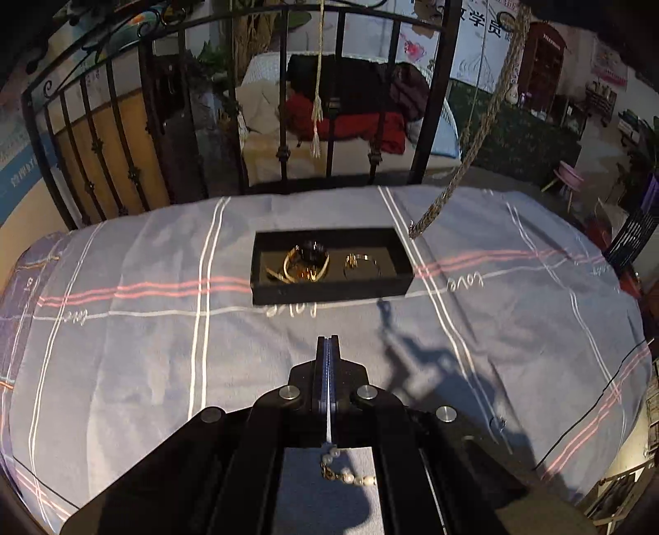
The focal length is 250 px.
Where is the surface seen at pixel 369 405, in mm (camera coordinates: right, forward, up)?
(13, 71, -40)

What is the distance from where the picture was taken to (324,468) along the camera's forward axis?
18.5 centimetres

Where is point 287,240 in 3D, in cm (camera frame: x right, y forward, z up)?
(-5.8, 35.0, 5.2)

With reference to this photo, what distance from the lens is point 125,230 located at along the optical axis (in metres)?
0.369

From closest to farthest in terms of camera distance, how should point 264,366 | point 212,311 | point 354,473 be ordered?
point 354,473 → point 264,366 → point 212,311

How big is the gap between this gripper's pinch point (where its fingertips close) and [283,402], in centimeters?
6.0

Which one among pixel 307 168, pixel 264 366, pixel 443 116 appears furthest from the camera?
pixel 443 116

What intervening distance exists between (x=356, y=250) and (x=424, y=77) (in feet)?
4.725

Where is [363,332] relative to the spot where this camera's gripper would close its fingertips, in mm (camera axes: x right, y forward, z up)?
(41, 161, -30)

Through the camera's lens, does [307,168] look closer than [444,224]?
No

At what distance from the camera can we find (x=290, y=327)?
0.290 m

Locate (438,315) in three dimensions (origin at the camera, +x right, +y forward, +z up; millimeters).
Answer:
(145, 311, -51)

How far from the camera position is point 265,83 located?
1007 mm

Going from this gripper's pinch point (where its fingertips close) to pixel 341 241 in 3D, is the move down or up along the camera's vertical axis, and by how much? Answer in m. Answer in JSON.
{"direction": "up", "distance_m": 0.086}

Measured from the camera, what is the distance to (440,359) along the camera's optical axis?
0.268m

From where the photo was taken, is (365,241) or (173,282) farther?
(365,241)

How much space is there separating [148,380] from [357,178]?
1088 mm

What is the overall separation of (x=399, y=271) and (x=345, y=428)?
0.294 metres

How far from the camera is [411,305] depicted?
0.321m

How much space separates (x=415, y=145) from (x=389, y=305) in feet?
3.434

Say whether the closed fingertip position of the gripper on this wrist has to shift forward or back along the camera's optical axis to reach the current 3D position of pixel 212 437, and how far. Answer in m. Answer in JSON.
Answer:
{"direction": "back", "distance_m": 0.076}

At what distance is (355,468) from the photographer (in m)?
0.186

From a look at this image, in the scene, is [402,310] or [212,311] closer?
[212,311]

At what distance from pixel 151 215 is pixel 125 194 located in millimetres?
353

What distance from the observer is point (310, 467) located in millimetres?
185

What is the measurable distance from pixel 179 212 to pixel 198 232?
0.295 ft

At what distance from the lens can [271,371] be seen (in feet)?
0.823
